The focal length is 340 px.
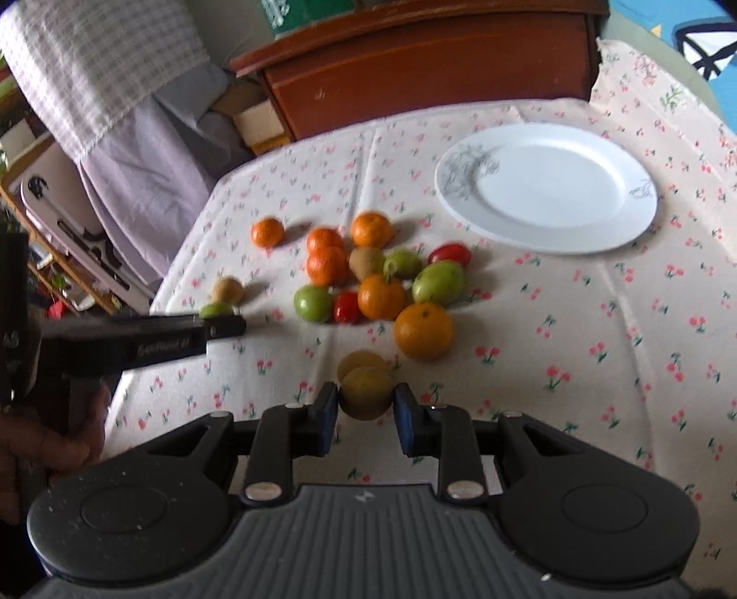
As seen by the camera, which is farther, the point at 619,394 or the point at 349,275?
the point at 349,275

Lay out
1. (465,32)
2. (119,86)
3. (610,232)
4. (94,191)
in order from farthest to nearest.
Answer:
(94,191)
(119,86)
(465,32)
(610,232)

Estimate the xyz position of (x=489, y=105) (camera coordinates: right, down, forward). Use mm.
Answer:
(163, -266, 365)

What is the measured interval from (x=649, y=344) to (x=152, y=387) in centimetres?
37.9

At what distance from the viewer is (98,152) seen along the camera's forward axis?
0.46 m

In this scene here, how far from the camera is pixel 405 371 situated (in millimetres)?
201

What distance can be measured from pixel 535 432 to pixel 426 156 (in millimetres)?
330

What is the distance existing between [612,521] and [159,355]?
0.582ft

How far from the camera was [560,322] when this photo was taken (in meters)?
0.18

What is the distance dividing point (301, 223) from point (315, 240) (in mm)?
74

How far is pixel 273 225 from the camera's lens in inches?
12.24

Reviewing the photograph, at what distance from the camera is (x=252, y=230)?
0.31 m

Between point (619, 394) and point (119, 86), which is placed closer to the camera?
point (619, 394)

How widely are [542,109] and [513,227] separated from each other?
0.25 m

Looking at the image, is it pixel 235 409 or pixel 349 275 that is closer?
pixel 235 409

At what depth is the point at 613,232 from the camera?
19.5cm

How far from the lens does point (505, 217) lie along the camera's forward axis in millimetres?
243

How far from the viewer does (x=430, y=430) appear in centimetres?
9.4

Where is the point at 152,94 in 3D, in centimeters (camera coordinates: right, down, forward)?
(-38.1, -39.0, 43.8)

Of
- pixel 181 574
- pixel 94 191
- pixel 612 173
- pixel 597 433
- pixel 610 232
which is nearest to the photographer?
pixel 181 574

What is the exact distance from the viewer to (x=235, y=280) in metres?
0.28

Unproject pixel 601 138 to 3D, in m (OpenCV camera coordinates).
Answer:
(0.244, -0.176, 0.256)

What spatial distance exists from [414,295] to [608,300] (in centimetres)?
13.0
